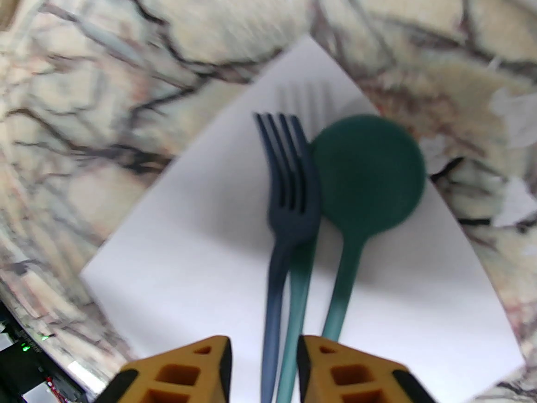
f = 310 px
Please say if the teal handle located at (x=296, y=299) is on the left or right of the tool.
right
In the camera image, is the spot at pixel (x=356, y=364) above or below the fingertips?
below
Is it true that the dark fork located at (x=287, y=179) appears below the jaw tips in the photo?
no
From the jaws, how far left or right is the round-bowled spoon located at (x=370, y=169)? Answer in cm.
right: 3.1 centimetres
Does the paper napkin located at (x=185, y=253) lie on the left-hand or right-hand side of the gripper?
left
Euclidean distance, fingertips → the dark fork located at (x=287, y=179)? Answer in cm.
about 5.1 centimetres
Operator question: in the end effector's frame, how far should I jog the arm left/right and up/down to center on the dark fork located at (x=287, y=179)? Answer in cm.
right: 0.5 centimetres; up: 2.9 centimetres
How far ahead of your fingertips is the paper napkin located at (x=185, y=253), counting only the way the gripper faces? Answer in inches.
about 1.9 inches
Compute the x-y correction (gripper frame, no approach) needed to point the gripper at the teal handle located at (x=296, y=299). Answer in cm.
right: 1.0 centimetres; down: 2.1 centimetres
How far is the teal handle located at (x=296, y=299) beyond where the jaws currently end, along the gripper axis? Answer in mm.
about 27 millimetres
